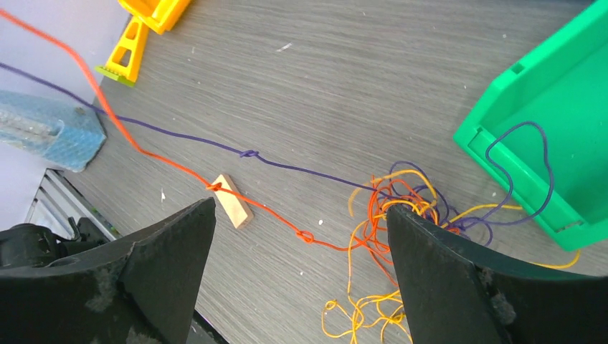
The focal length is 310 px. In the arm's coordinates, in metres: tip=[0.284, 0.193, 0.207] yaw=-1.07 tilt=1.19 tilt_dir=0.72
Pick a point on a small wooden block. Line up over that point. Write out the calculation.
Small wooden block: pixel (235, 206)
Spot straight below the gripper: (393, 231)
Error right in the image ≈ -0.194 m
Error up in the image ≈ 0.037 m
Image right, in the arm's axes = (cos(yaw), sin(yaw)) = (cos(-1.07), sin(-1.07)) = (0.480, -0.877)
Image up, in the arm's axes = (-sin(yaw), cos(yaw)) = (0.877, 0.480)
Move = error right × image right + error up × image up = -0.194 × (0.480, -0.877) + 0.037 × (0.877, 0.480) = (-0.061, 0.188) m
New position = tip + move = (0.284, 0.193) + (-0.061, 0.188) = (0.223, 0.381) m
Distance to move = √((-0.061)² + 0.188²) = 0.198 m
Lined up before the move (within 0.02 m)? 0.198 ≥ 0.02, so no
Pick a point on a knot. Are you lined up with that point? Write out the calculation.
Knot: pixel (249, 153)
Spot straight below the gripper: (393, 231)
Error right in the image ≈ -0.183 m
Error up in the image ≈ 0.108 m
Image right, in the arm's axes = (cos(yaw), sin(yaw)) = (cos(-1.07), sin(-1.07)) = (0.480, -0.877)
Image up, in the arm's axes = (-sin(yaw), cos(yaw)) = (0.877, 0.480)
Move = error right × image right + error up × image up = -0.183 × (0.480, -0.877) + 0.108 × (0.877, 0.480) = (0.007, 0.212) m
New position = tip + move = (0.284, 0.193) + (0.007, 0.212) = (0.291, 0.405) m
Distance to move = √(0.007² + 0.212²) = 0.212 m
Lined up (within 0.02 m)? 0.212 ≥ 0.02, so no
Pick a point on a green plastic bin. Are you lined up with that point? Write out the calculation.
Green plastic bin: pixel (550, 91)
Spot straight below the gripper: (393, 231)
Error right in the image ≈ 0.146 m
Error up in the image ≈ 0.117 m
Image right, in the arm's axes = (cos(yaw), sin(yaw)) = (cos(-1.07), sin(-1.07)) = (0.480, -0.877)
Image up, in the arm's axes = (-sin(yaw), cos(yaw)) = (0.877, 0.480)
Move = error right × image right + error up × image up = 0.146 × (0.480, -0.877) + 0.117 × (0.877, 0.480) = (0.173, -0.072) m
New position = tip + move = (0.284, 0.193) + (0.173, -0.072) = (0.457, 0.121) m
Distance to move = √(0.173² + (-0.072)²) = 0.187 m
Lined up (within 0.02 m)? 0.187 ≥ 0.02, so no
